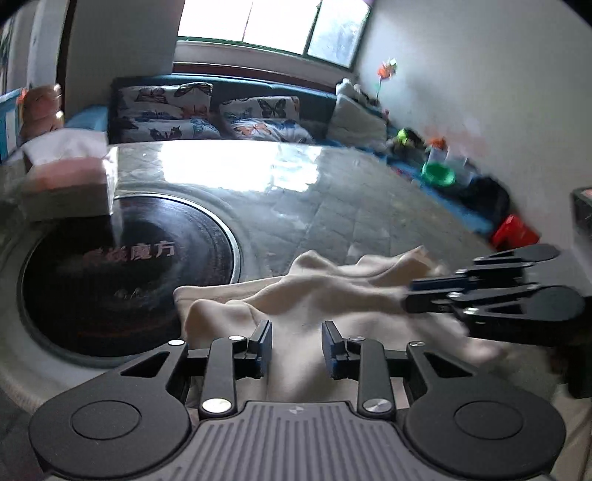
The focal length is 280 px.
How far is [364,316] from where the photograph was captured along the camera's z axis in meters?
0.197

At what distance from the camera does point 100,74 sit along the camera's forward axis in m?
1.085

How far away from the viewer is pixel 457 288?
0.616 feet

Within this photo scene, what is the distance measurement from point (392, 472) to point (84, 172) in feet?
1.112

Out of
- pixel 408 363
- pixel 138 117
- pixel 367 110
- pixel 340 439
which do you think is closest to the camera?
pixel 340 439

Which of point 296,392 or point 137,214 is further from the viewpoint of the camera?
point 137,214

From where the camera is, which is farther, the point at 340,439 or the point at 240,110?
the point at 240,110

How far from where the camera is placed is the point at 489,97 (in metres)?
1.496

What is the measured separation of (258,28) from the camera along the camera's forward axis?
1.908 meters

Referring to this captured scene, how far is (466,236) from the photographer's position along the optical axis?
465mm

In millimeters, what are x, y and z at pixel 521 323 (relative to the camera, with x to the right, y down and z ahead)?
(125, 34, 114)

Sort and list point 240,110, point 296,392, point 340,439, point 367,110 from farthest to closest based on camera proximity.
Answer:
1. point 367,110
2. point 240,110
3. point 296,392
4. point 340,439

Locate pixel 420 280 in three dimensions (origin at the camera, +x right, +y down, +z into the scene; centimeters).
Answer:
(9.6, 1.4, 20.2)

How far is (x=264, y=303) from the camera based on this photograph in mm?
195

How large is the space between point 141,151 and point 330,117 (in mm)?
1961

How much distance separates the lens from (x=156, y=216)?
28.4cm

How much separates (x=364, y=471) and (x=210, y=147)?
0.539 m

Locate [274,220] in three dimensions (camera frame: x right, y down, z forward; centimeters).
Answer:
(-2.9, -5.0, 32.9)

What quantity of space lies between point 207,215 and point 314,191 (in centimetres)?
18.1

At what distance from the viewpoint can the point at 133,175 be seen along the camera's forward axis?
338mm

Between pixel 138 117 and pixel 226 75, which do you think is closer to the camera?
pixel 138 117

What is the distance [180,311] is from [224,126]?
1.698m

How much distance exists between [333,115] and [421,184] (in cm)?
91.2
